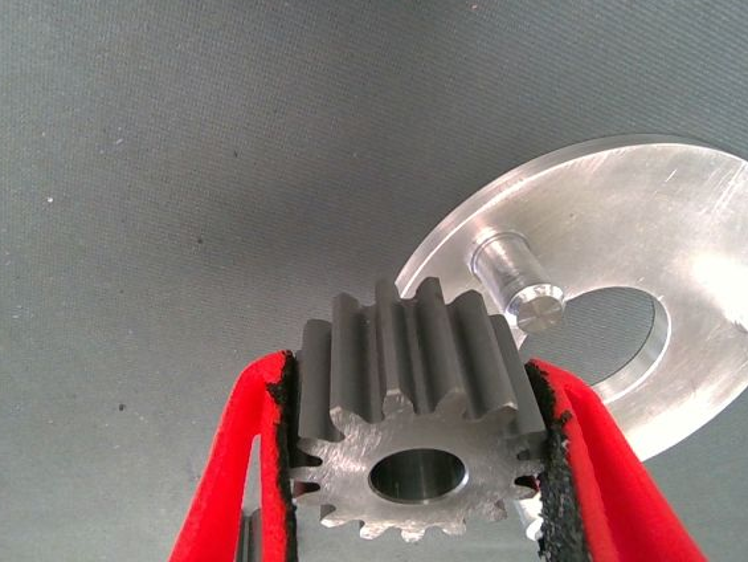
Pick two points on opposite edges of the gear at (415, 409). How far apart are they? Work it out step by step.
True span ≈ 3.7 cm
Endpoints: (299, 403), (540, 416)
Apparent span = sqrt((540 - 299)^2 + (416 - 403)^2) = 241 px
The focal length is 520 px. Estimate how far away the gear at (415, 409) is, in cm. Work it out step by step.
Distance = focal length * true span / apparent span = 520 * 3.7 / 241 = 8.0 cm
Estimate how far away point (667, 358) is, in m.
0.17
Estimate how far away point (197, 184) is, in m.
0.12
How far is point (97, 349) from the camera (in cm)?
14.5
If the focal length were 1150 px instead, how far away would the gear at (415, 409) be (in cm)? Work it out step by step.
Distance = focal length * true span / apparent span = 1150 * 3.7 / 241 = 17.7 cm
